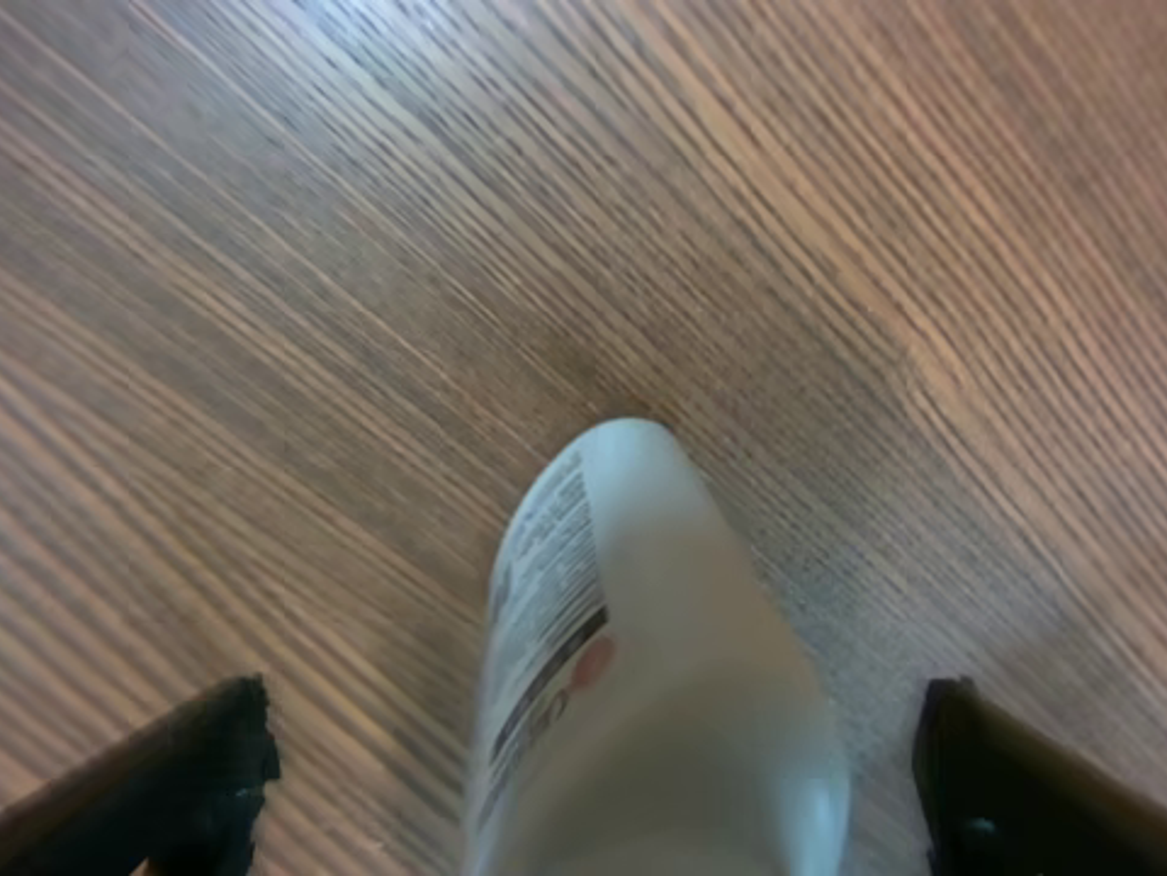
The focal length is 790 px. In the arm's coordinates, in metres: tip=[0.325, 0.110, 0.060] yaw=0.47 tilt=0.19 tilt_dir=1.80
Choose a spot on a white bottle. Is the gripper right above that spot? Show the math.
White bottle: at (657, 755)
Spot straight below the gripper: (577, 508)
Offset right in the picture ≈ 0.005 m
Offset up in the picture ≈ 0.013 m, ignoring height (the point only appears below the landing spot because of the viewpoint)
Picture right, in the arm's axes = (cos(yaw), sin(yaw)) = (cos(0.47), sin(0.47)) = (0.892, 0.453)
Picture up, in the arm's axes = (-sin(yaw), cos(yaw)) = (-0.453, 0.892)
Move = offset right × picture right + offset up × picture up = 0.005 × (0.892, 0.453) + 0.013 × (-0.453, 0.892) = (-0.001, 0.014) m
Target = tip + move = (0.325, 0.110) + (-0.001, 0.014) = (0.324, 0.124) m
Distance to move = √((-0.001)² + 0.014²) = 0.014 m
Lined up (within 0.02 m)? 0.014 < 0.02, so yes
